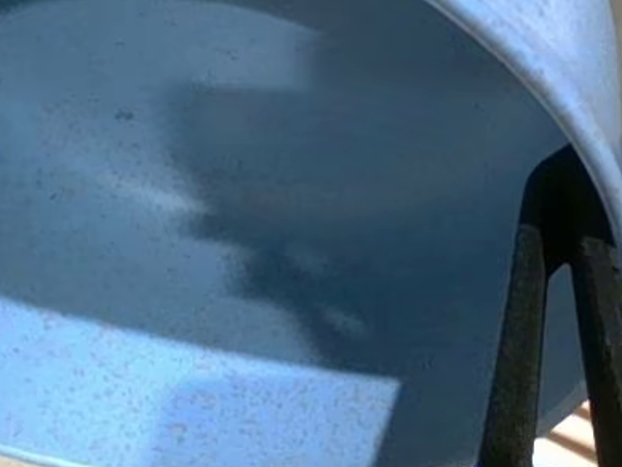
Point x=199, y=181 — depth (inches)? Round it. 7 inches
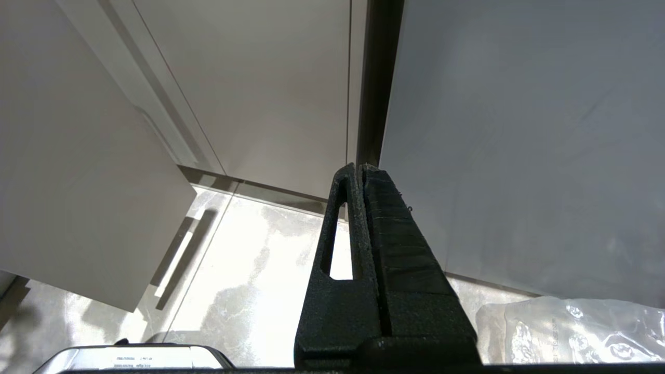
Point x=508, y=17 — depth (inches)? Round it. 9 inches
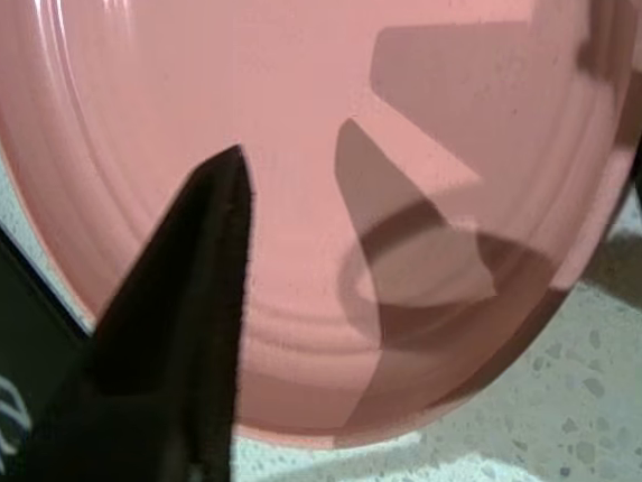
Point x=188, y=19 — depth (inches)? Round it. 7 inches
